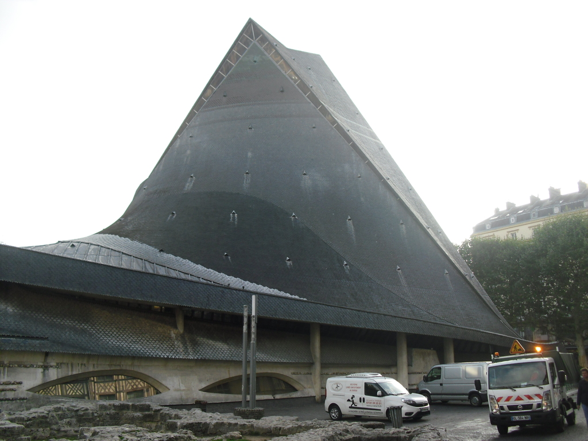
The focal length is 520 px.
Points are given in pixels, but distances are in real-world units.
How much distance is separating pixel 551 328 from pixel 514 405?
35360 millimetres

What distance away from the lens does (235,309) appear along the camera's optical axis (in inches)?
770

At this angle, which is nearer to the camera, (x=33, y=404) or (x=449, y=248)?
(x=33, y=404)

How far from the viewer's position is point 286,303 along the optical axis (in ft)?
69.4

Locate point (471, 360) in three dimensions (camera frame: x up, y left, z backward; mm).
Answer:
(-8146, -10278, -30094)

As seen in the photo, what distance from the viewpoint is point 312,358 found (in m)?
22.6

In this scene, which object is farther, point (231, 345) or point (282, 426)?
point (231, 345)

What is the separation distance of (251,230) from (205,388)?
8795 mm

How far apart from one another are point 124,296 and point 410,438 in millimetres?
11079

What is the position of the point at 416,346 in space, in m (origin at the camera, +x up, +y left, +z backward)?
(-6.61, -6.40, -27.20)

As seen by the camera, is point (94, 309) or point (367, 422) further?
point (94, 309)

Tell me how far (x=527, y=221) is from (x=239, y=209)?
4793 centimetres

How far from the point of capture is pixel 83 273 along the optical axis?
54.2 ft

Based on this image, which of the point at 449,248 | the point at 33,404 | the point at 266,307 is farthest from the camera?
the point at 449,248

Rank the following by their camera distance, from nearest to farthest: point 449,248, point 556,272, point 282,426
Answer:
point 282,426 < point 449,248 < point 556,272

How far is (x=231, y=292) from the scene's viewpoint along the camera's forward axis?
1988 cm

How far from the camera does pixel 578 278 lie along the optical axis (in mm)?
38750

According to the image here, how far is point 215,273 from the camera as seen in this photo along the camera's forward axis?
23031 millimetres

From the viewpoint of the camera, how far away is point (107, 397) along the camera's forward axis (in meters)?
16.2

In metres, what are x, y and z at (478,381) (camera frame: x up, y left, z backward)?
(-4.66, -5.33, -15.01)

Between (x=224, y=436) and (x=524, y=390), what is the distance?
6.58 meters

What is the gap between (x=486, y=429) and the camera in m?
12.2

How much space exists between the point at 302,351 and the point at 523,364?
39.2 feet
